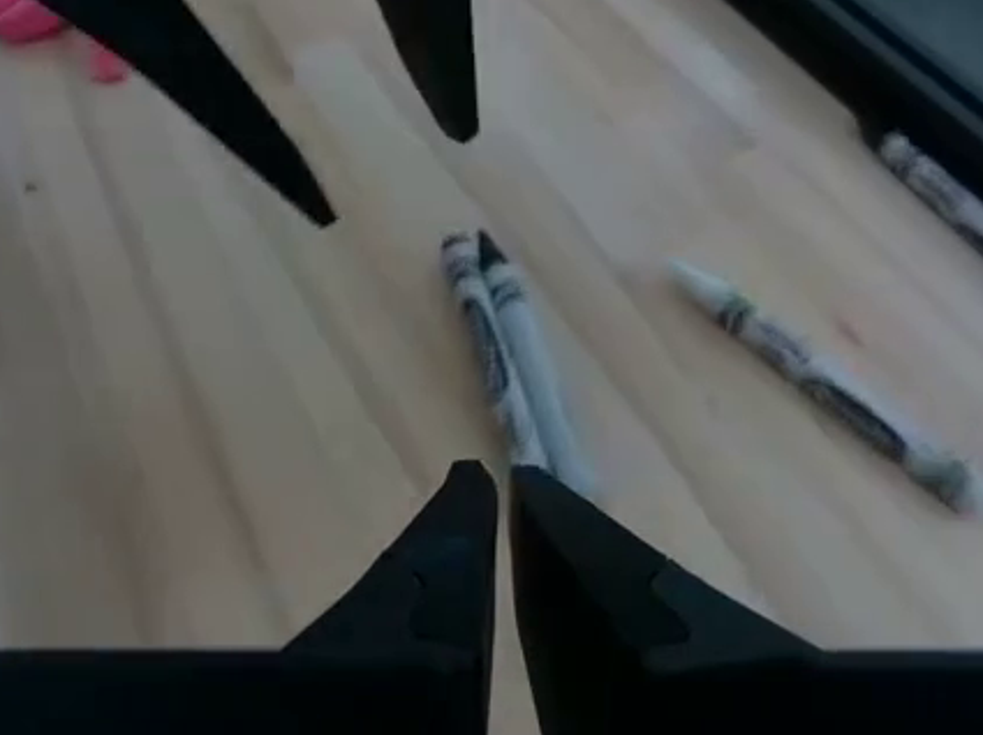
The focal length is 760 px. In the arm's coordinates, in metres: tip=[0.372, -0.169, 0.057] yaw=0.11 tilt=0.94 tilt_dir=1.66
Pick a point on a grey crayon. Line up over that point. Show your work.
Grey crayon: pixel (933, 465)
Where the gripper would land: (478, 606)
Gap right in the picture ~ 0.106 m
Gap up in the picture ~ 0.032 m
Picture right, in the arm's axes = (cos(yaw), sin(yaw)) = (cos(0.11), sin(0.11)) = (0.994, 0.110)
Picture up, in the arm's axes = (-sin(yaw), cos(yaw)) = (-0.110, 0.994)
Move = gap right * picture right + gap up * picture up = 0.106 * (0.994, 0.110) + 0.032 * (-0.110, 0.994) = (0.102, 0.043) m
Goal = tip + move = (0.372, -0.169) + (0.102, 0.043) = (0.474, -0.126) m
Length of the move = sqrt(0.102**2 + 0.043**2) = 0.111 m
Lined up to begin with (within 0.02 m)? 0.111 >= 0.02, so no
